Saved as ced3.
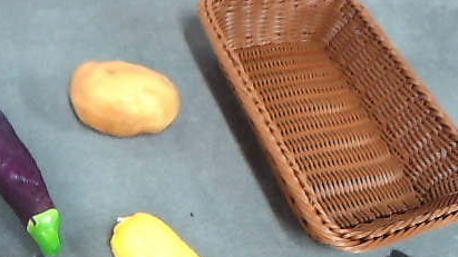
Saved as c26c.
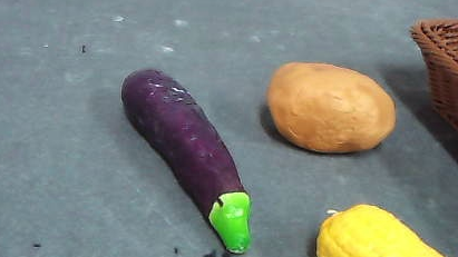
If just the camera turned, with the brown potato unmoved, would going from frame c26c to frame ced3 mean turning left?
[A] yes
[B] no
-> B
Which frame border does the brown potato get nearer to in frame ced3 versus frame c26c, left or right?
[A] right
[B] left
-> B
